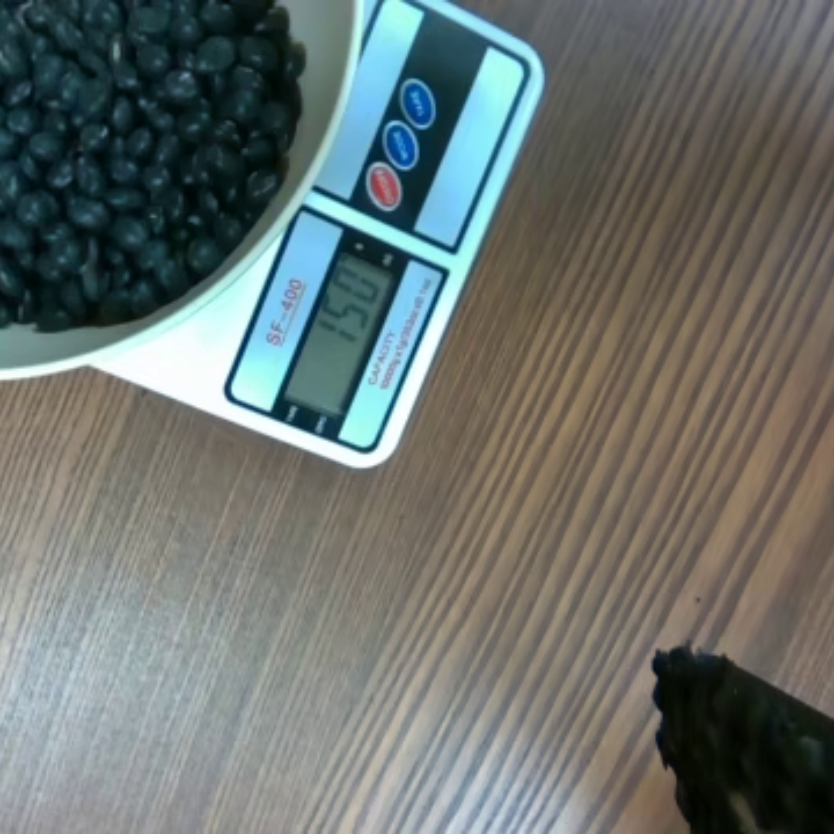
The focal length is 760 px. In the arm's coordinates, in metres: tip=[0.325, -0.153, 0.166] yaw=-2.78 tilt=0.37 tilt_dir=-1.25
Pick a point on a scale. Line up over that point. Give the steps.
Scale: at (304, 357)
Spot straight below the gripper: (317, 468)
Gap right in the image: about -0.005 m
Gap up in the image: about 0.040 m
Image right, in the arm's axes = (cos(yaw), sin(yaw)) = (cos(-2.78), sin(-2.78)) = (-0.935, -0.354)
Image up, in the arm's axes = (-sin(yaw), cos(yaw)) = (0.354, -0.935)
Move = gap right * image right + gap up * image up = -0.005 * (-0.935, -0.354) + 0.040 * (0.354, -0.935) = (0.019, -0.036) m
Target = tip + move = (0.325, -0.153) + (0.019, -0.036) = (0.344, -0.189) m
Distance to move = sqrt(0.019^2 + (-0.036)^2) = 0.041 m
Lined up before the move (within 0.02 m)? 0.041 >= 0.02, so no
